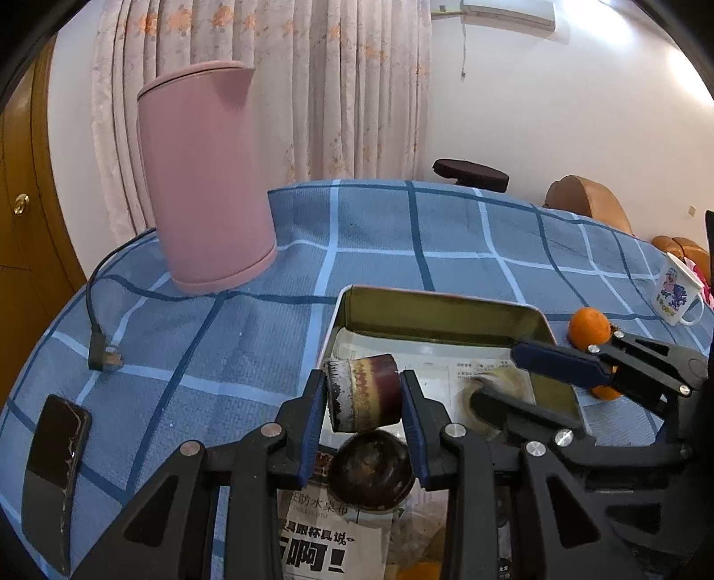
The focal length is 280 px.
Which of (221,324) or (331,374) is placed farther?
(221,324)

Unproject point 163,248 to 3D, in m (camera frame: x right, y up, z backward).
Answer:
(-0.207, 0.062, -0.231)

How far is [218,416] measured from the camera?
0.495ft

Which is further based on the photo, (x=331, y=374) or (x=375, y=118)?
(x=375, y=118)

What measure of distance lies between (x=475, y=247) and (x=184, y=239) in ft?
1.099

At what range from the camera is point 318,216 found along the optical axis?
344 millimetres

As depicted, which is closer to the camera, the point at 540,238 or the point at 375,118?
the point at 540,238

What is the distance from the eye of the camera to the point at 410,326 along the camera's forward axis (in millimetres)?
208

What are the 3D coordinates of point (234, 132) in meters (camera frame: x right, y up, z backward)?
(-0.111, 0.156, -0.189)

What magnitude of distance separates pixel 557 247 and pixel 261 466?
451mm

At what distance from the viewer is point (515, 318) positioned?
0.595 feet

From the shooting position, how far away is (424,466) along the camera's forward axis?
0.067 meters

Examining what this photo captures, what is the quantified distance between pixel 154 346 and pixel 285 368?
0.425 feet

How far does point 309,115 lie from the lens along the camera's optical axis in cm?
104.3

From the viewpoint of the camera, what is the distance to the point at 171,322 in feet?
0.705

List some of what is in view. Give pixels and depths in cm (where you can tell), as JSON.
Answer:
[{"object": "printed sheet", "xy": [321, 540], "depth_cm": 9.8}, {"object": "tin tray", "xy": [442, 312], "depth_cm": 19.2}, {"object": "white mug", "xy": [676, 290]}]

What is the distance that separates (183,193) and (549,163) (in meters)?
2.697

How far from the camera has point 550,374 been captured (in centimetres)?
11.7
